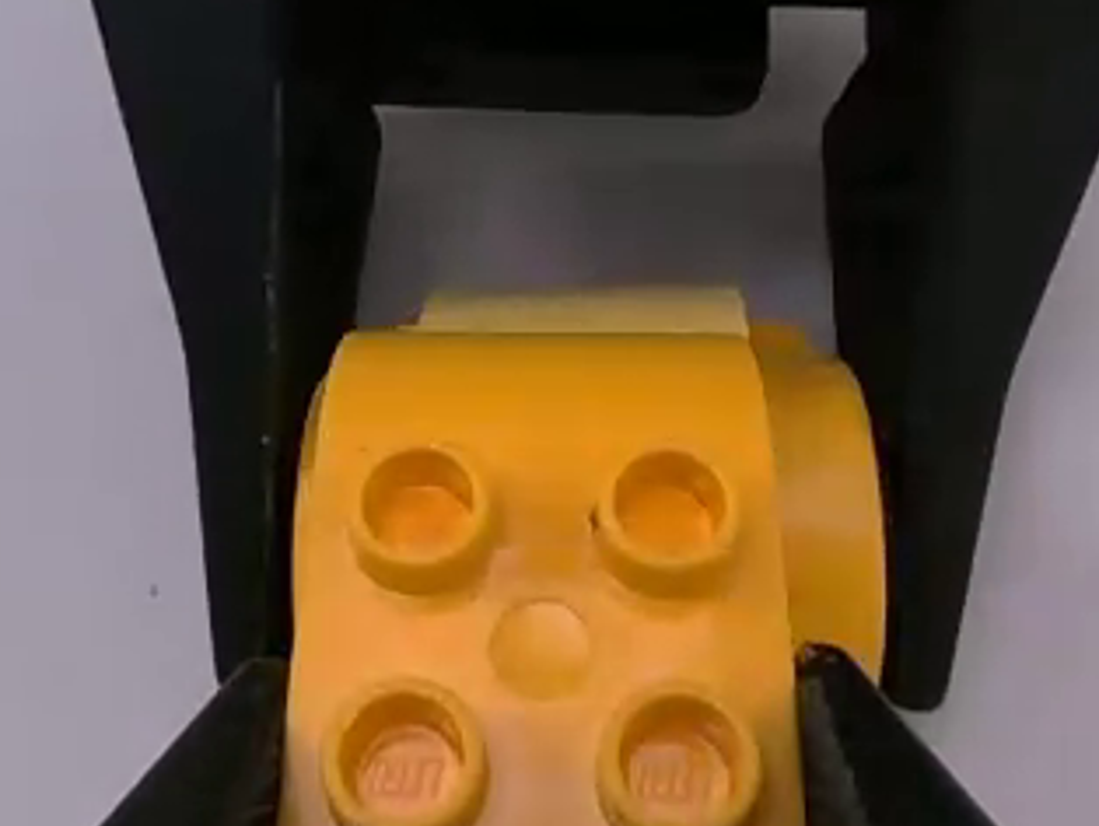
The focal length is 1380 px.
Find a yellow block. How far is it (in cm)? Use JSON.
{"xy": [551, 596], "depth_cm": 9.1}
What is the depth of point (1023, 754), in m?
0.143
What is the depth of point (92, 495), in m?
0.168
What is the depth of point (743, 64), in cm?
16.3
